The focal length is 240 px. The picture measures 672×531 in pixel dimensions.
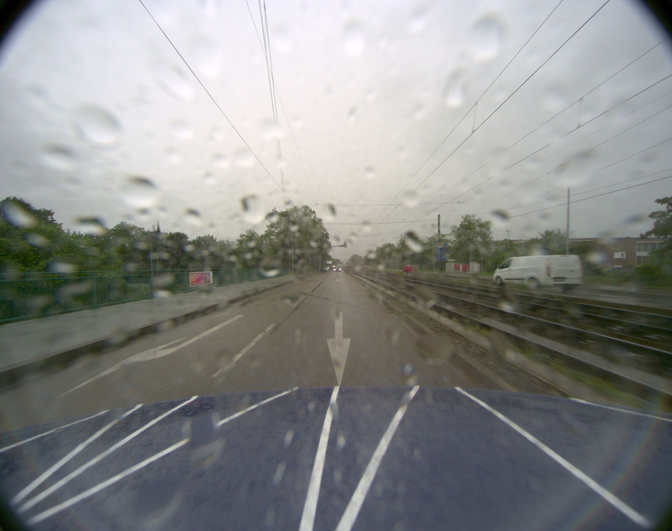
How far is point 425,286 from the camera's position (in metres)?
17.0

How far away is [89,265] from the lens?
102ft

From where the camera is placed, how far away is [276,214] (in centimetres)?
5059

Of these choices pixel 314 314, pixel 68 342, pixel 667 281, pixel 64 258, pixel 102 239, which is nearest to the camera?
pixel 68 342

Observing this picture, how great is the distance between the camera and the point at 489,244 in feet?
185

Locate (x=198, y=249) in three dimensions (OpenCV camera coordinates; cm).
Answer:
(-4371, -600, 7414)

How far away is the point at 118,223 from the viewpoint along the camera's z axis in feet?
251

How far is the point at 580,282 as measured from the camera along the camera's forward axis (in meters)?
11.3

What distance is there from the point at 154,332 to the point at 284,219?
44.9 meters

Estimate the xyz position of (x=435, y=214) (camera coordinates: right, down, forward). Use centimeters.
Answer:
(1877, -1019, 4501)

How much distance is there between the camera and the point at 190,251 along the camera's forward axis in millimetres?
73011

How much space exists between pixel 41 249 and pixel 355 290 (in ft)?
120

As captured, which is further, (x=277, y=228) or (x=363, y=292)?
(x=277, y=228)

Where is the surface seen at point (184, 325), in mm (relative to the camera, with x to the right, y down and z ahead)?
(-4703, 1754, 7267)

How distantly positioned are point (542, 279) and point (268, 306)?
14254 millimetres

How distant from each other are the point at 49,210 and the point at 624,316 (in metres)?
94.0

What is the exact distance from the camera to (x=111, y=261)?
31.2 metres

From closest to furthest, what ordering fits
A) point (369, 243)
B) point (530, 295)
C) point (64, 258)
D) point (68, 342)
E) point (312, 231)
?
1. point (68, 342)
2. point (530, 295)
3. point (64, 258)
4. point (369, 243)
5. point (312, 231)

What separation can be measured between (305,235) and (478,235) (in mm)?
43440

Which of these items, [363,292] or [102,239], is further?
[102,239]

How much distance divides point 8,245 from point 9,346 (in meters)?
33.1

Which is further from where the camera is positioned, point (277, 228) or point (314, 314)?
point (277, 228)

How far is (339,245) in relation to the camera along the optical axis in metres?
48.9
